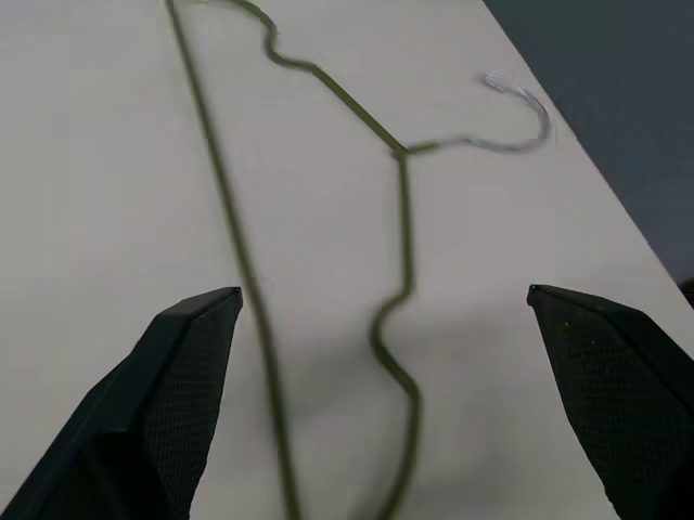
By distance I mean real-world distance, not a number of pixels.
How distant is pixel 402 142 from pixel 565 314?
4.65 inches

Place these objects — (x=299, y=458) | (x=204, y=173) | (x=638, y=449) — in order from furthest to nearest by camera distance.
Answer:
(x=204, y=173) > (x=299, y=458) > (x=638, y=449)

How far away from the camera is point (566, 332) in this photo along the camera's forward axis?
0.09 m

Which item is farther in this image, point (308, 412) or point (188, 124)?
point (188, 124)

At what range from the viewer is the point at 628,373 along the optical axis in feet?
0.22

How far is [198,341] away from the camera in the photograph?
0.08m

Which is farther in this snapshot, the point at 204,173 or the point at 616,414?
the point at 204,173

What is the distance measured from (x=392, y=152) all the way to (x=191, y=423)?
14.2cm

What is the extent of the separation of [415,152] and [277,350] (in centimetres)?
10.2

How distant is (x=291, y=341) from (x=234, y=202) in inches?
2.45

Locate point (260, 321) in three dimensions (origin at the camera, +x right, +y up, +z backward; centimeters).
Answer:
(-2.8, -2.1, -14.8)

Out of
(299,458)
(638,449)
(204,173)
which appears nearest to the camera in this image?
(638,449)

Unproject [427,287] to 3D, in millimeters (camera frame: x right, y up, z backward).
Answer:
(31, -10, -155)

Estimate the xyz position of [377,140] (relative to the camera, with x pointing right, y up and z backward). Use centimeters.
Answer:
(1.6, 5.2, -18.6)

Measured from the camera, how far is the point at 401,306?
152 mm

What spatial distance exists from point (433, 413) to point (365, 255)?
0.06m

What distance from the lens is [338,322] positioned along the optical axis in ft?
0.49

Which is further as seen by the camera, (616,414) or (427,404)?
(427,404)

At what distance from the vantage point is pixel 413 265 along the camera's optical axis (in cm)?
16.0

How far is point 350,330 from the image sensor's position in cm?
14.7

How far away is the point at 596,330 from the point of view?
7.6 cm

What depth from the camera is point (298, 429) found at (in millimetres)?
132

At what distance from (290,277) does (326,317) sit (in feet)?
0.07
